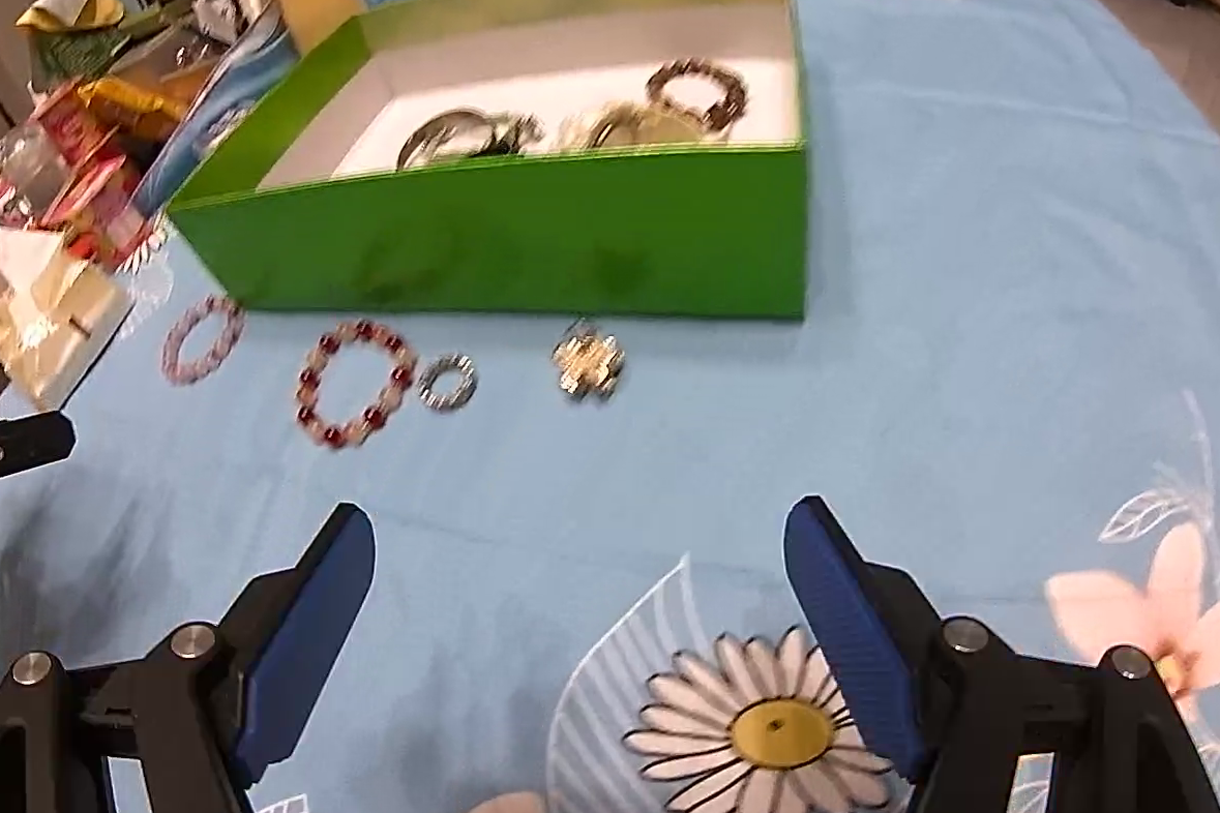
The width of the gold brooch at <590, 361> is 1 in.
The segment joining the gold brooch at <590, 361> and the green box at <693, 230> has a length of 2 in.
